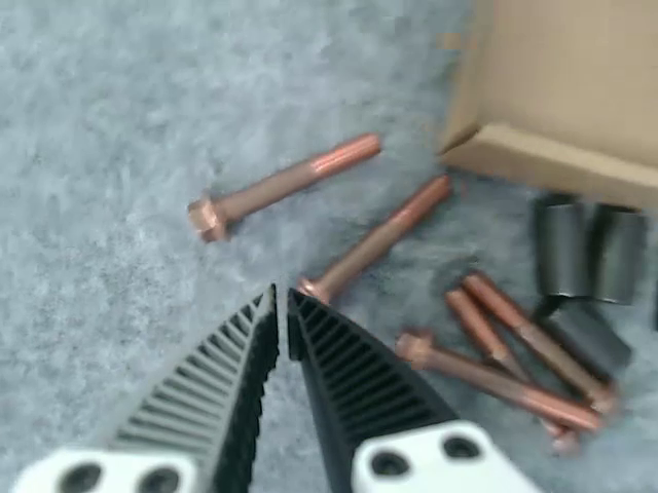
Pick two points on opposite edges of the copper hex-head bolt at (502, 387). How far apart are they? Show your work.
Physical span ≈ 7.3 cm
Endpoints: (398, 338), (593, 431)
Span in the image = √((593 − 398)² + (431 − 338)²) = 216 px
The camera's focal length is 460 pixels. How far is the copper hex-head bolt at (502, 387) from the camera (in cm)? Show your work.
Depth = focal length × physical span ÷ span in the image = 460 × 7.3 ÷ 216 = 15.5 cm
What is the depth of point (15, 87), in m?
0.156
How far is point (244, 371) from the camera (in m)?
0.097
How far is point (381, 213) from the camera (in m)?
0.167
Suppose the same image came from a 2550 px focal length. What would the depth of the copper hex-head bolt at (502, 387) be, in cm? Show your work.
Depth = focal length × physical span ÷ span in the image = 2550 × 7.3 ÷ 216 = 86.2 cm
